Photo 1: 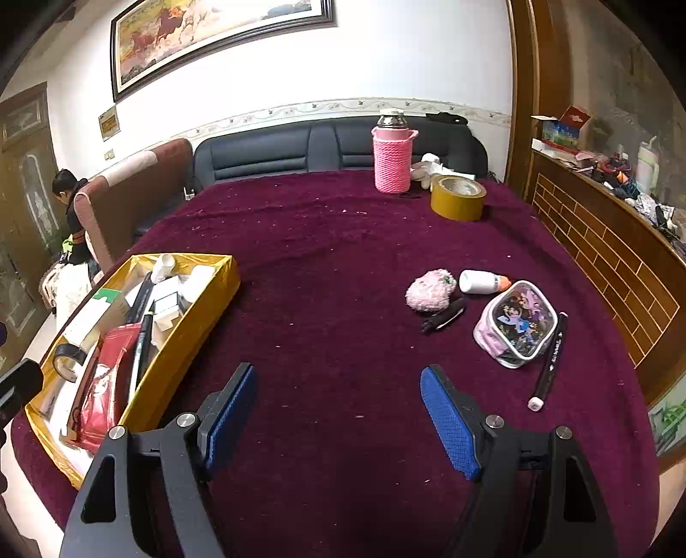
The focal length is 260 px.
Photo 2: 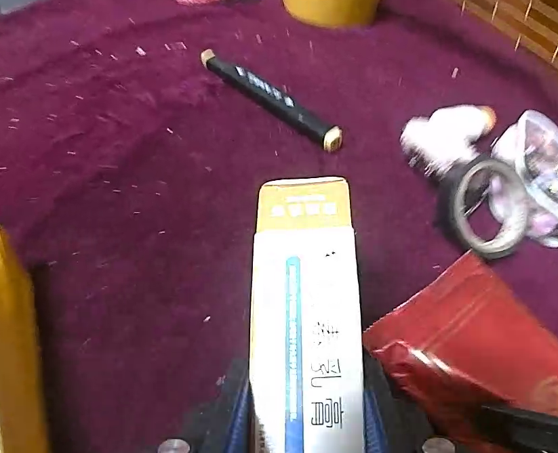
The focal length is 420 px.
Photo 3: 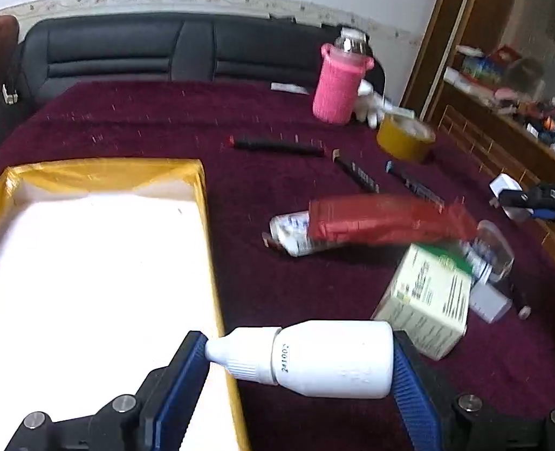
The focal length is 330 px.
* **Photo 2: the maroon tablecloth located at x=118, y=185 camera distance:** 24.2 centimetres
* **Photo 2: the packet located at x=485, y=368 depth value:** 14.5 centimetres
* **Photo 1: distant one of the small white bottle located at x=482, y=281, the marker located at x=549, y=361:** the small white bottle
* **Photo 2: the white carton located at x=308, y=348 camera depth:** 10.6 centimetres
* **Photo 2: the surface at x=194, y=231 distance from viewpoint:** 22.3 centimetres
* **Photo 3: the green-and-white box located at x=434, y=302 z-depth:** 23.9 centimetres
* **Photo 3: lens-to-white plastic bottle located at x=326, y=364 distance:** 9.9 centimetres
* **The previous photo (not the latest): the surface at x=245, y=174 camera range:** 25.3 centimetres
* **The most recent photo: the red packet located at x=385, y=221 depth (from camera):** 29.7 centimetres
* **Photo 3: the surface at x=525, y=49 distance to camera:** 103.6 centimetres
